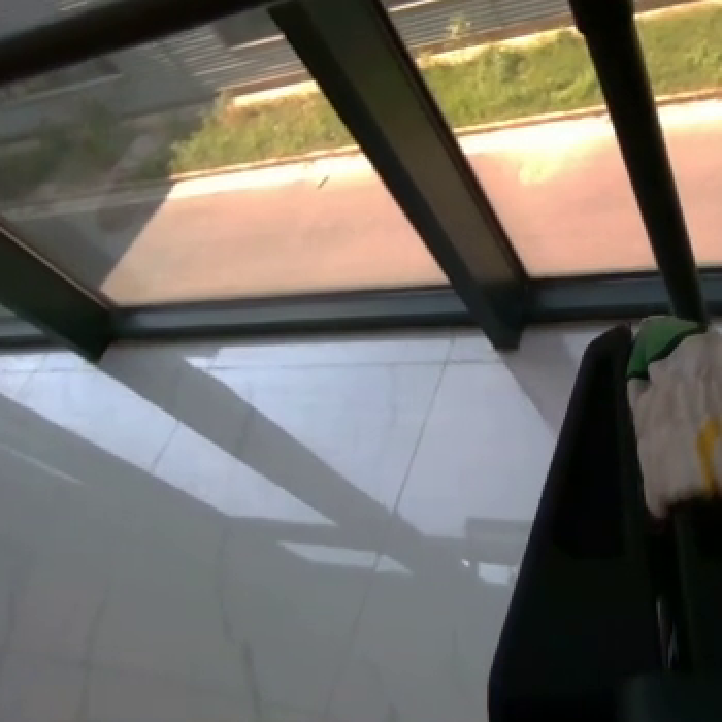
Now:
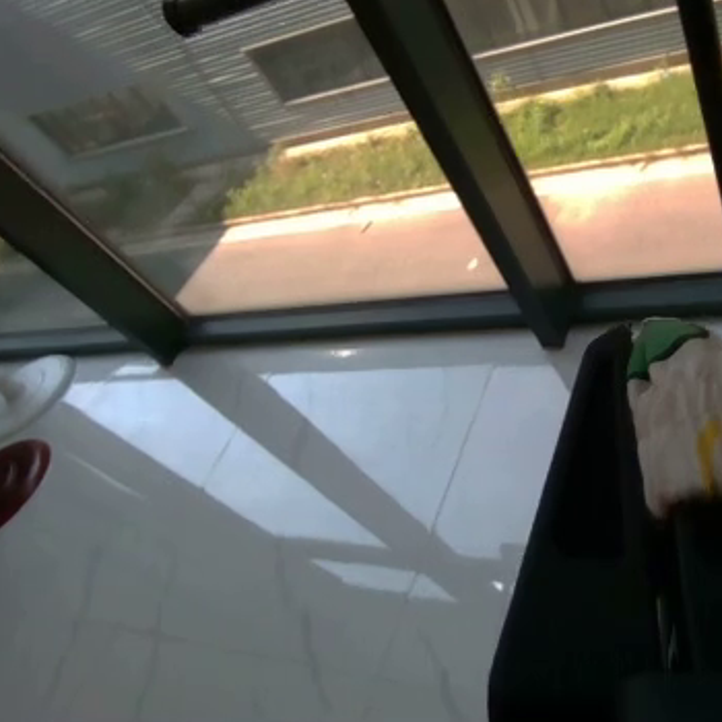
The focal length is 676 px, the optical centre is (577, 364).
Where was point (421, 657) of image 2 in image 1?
[385, 630]
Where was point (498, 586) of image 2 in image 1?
[466, 564]
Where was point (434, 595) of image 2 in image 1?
[396, 568]
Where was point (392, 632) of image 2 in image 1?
[356, 606]
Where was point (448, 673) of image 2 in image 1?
[412, 645]
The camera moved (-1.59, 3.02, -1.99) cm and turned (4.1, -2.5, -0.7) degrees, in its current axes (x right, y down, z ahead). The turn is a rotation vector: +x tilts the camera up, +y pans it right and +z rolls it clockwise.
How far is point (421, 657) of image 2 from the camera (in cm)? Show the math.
Same point in image 1: (385, 630)
Lens distortion: small
With the camera's turn undone = (385, 630) rotated by (-4.1, 2.5, 0.7) degrees = (407, 682)
Shift in y = 682 - 657 = 25 px
Pixels from centre = 682 - 364 = 318 px
Depth = (focal length · move down - pixels from centre · move ahead) / shift = (676 · 3.02 - 318 · (-1.99)) / 25 = (2041.52 - (-632.82)) / 25 = 2674.34 / 25 = 107.0 cm
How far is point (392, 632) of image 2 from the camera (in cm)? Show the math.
Same point in image 1: (356, 606)
Lens distortion: small
With the camera's turn undone = (356, 606) rotated by (-4.1, 2.5, 0.7) degrees = (379, 656)
Shift in y = 656 - 632 = 24 px
Pixels from centre = 656 - 364 = 292 px
Depth = (focal length · move down - pixels from centre · move ahead) / shift = (676 · 3.02 - 292 · (-1.99)) / 24 = (2041.52 - (-581.08)) / 24 = 2622.6 / 24 = 109.3 cm
